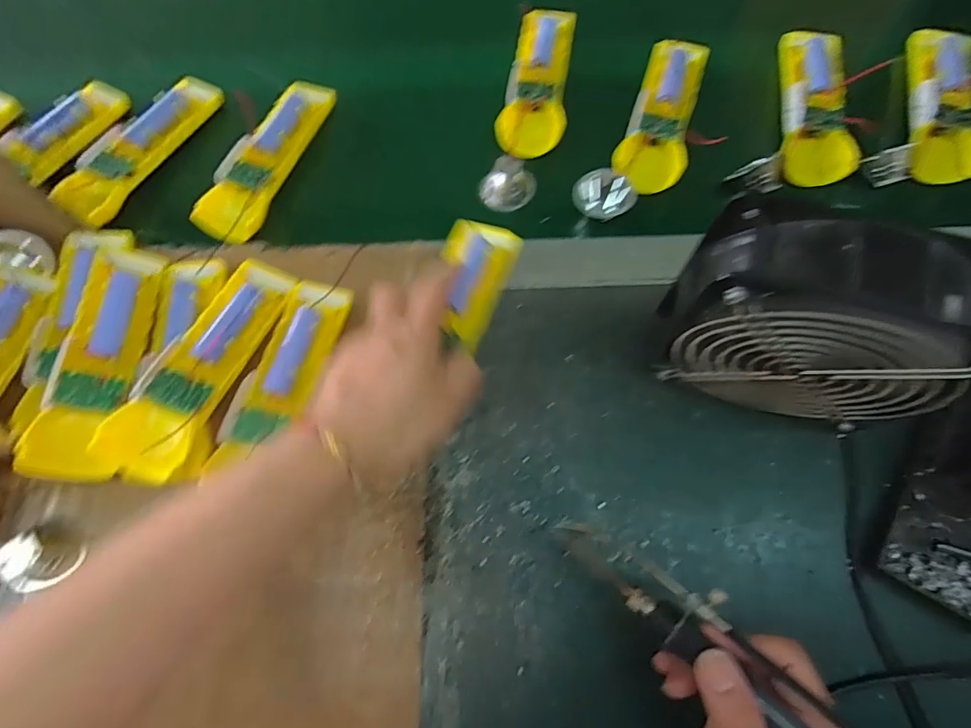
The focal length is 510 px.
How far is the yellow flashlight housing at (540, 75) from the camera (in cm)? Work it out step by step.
Edges: (541, 9), (527, 159)
Real size ≈ 13.0 cm
Size in the image = √((541 - 527)² + (159 - 9)²) = 151 px
Depth = focal length · real size / size in the image = 510 · 13.0 / 151 = 43.9 cm
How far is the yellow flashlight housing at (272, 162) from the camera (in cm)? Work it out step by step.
Edges: (311, 83), (213, 238)
Real size ≈ 15.5 cm
Size in the image = √((311 - 213)² + (238 - 83)²) = 183 px
Depth = focal length · real size / size in the image = 510 · 15.5 / 183 = 43.2 cm
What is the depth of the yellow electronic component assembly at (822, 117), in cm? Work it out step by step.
Edges: (813, 31), (817, 187)
Real size ≈ 12.5 cm
Size in the image = √((817 - 813)² + (187 - 31)²) = 156 px
Depth = focal length · real size / size in the image = 510 · 12.5 / 156 = 40.9 cm
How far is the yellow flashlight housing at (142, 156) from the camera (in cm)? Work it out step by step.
Edges: (201, 80), (73, 212)
Real size ≈ 16.0 cm
Size in the image = √((201 - 73)² + (212 - 80)²) = 184 px
Depth = focal length · real size / size in the image = 510 · 16.0 / 184 = 44.3 cm
